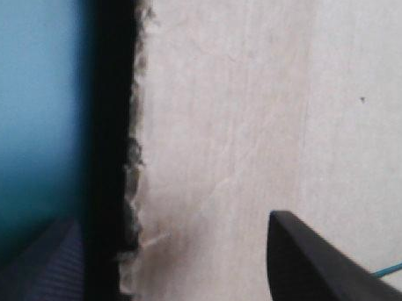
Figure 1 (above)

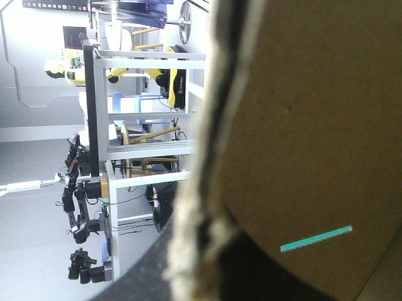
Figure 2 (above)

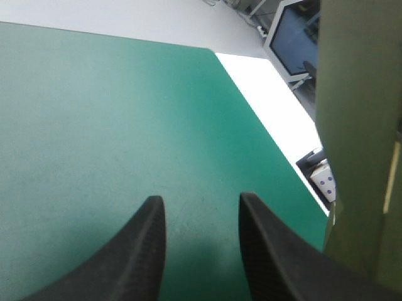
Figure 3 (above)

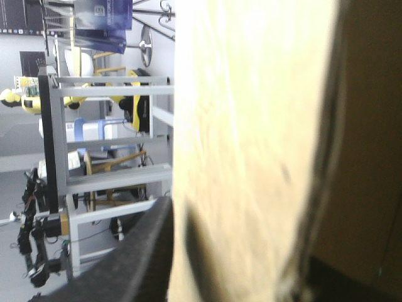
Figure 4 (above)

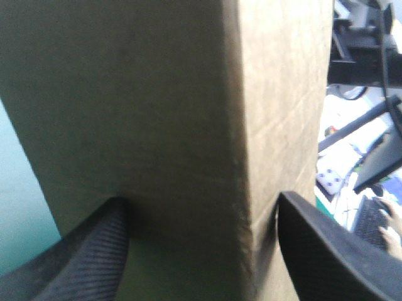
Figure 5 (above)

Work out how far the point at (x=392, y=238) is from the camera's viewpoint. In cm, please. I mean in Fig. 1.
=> 26.4 centimeters
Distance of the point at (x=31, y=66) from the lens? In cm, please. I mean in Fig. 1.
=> 11.0 centimeters
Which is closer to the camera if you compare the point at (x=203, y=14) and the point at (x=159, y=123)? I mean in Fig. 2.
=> The point at (x=203, y=14)
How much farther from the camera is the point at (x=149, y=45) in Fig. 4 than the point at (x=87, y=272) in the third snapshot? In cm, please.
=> 351.5 centimeters
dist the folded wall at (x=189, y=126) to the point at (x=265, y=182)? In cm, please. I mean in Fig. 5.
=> 3.5 centimeters
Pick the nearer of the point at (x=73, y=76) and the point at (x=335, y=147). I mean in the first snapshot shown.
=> The point at (x=73, y=76)
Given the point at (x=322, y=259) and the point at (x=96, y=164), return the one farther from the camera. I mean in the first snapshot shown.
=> The point at (x=96, y=164)
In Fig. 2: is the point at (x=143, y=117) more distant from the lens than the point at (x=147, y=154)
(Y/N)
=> Y
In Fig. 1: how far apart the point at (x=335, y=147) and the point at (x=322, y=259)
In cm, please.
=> 12.9 centimeters
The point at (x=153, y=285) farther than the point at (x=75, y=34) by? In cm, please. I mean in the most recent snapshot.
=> 3.4 centimeters
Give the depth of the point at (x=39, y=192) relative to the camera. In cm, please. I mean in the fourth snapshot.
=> 227.0 centimeters
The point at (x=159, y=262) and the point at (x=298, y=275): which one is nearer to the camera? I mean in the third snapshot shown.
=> The point at (x=298, y=275)
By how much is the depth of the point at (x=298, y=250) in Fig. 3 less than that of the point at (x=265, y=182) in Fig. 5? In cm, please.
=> 2.7 centimeters
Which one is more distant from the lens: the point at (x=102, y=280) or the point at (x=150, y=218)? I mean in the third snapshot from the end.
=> The point at (x=150, y=218)
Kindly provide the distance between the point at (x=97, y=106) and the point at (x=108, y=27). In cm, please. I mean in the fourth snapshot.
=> 346.0 centimeters
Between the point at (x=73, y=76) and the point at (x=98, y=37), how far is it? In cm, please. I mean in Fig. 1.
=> 1.4 centimeters
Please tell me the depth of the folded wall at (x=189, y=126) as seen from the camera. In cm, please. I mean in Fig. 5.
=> 8.8 centimeters
